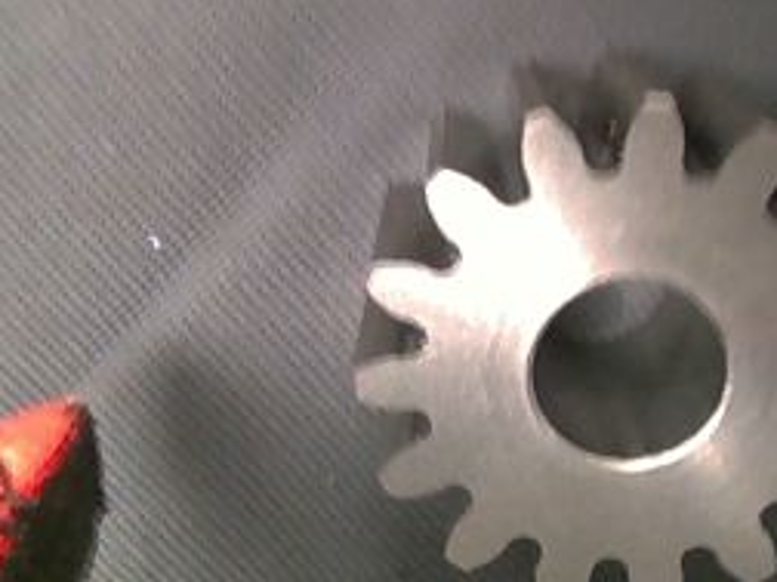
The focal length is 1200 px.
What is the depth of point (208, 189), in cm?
11.2
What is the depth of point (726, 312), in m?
0.089
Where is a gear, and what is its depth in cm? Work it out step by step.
Position in the image: (593, 229)
Edge pixels: (608, 555), (659, 93)
Size in the image = sqrt((659 - 608)^2 + (555 - 93)^2) = 465 px
True size: about 3.6 cm
Distance = focal length * true size / size in the image = 1200 * 3.6 / 465 = 9.3 cm
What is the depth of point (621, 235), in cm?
8.8
